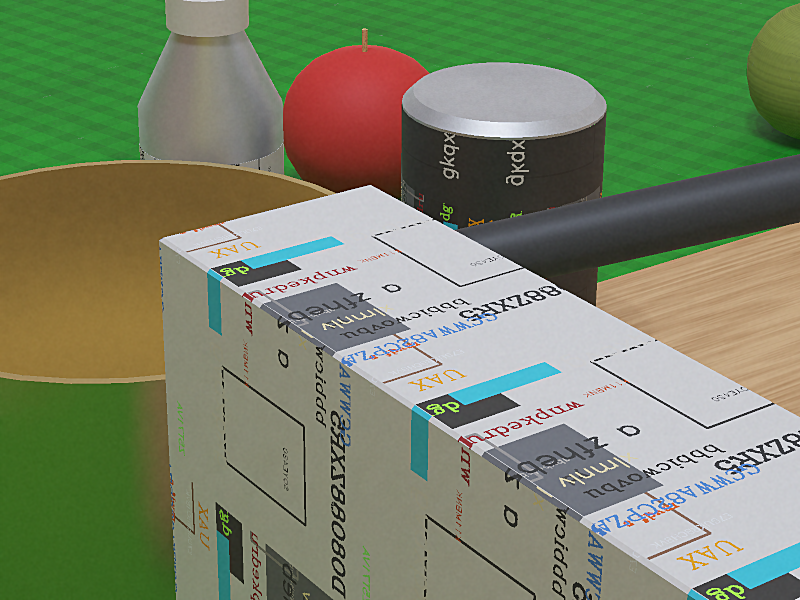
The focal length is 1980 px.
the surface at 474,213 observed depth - 69.8 centimeters
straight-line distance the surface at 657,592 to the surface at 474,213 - 37.6 centimeters
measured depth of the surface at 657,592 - 33.1 centimeters
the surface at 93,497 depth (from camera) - 55.8 centimeters
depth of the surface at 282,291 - 42.8 centimeters
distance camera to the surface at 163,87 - 71.7 centimeters
